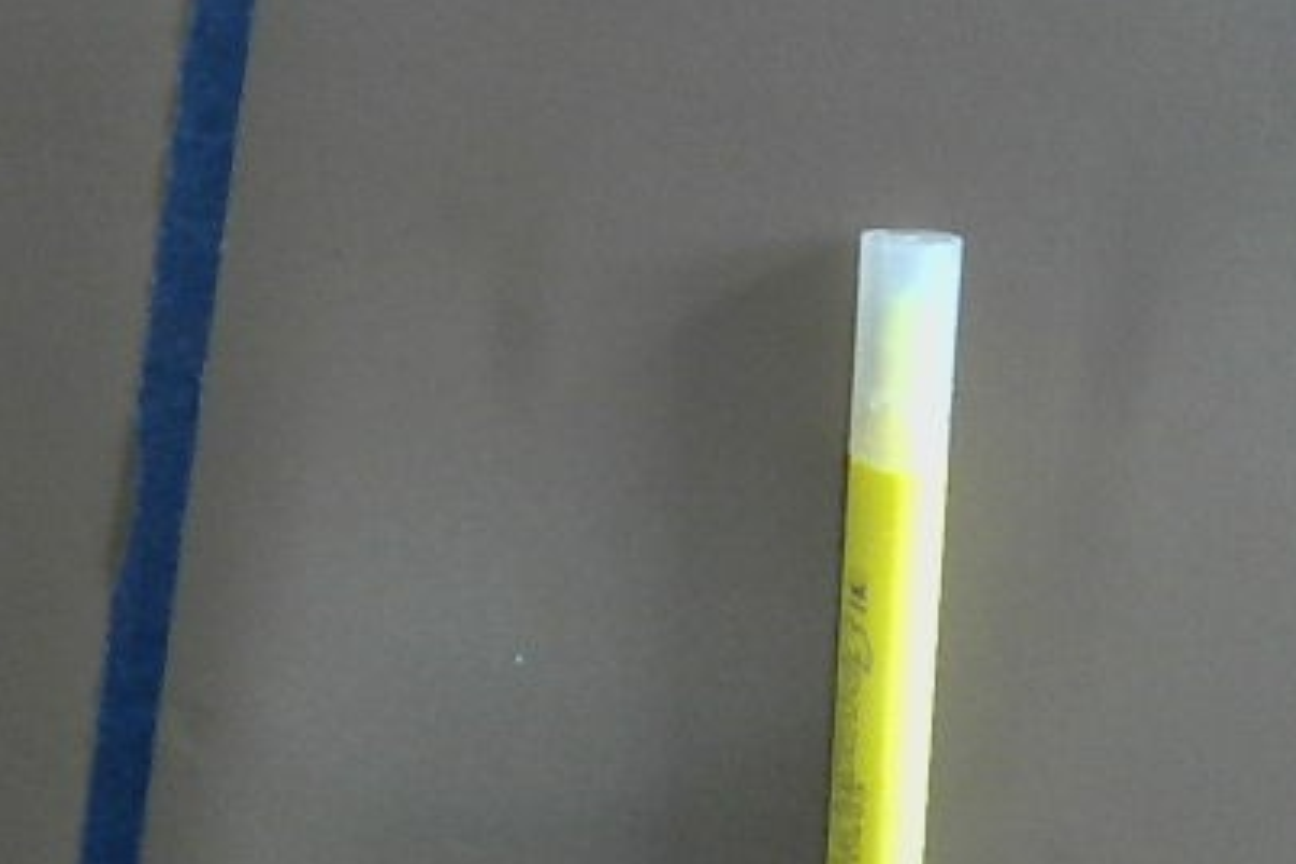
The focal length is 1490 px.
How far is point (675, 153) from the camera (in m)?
0.233
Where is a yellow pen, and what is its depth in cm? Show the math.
Location: (907, 311)
Edge pixels: (844, 611), (937, 617)
Apparent size = sqrt((937 - 844)^2 + (617 - 611)^2) = 93 px
True size ≈ 1.5 cm
Distance from the camera = focal length * true size / apparent size = 1490 * 1.5 / 93 = 24.0 cm
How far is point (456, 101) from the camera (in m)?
0.231
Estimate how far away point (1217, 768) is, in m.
0.251
